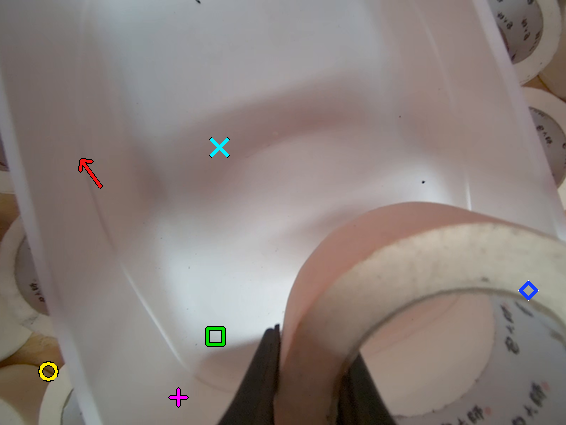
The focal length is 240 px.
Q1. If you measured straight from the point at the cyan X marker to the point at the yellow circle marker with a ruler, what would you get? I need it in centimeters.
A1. About 26.4 centimeters

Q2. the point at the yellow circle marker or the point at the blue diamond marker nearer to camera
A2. The point at the blue diamond marker

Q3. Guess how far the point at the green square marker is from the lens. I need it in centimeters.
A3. About 23.8 centimeters

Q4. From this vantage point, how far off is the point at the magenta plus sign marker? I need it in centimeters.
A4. About 20.3 centimeters

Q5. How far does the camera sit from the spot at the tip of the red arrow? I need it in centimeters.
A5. About 20.6 centimeters

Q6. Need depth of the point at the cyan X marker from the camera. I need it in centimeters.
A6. About 24.6 centimeters

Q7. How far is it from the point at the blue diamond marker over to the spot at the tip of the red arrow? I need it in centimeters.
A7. About 27.5 centimeters

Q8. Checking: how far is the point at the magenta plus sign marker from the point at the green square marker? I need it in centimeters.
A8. About 4.8 centimeters

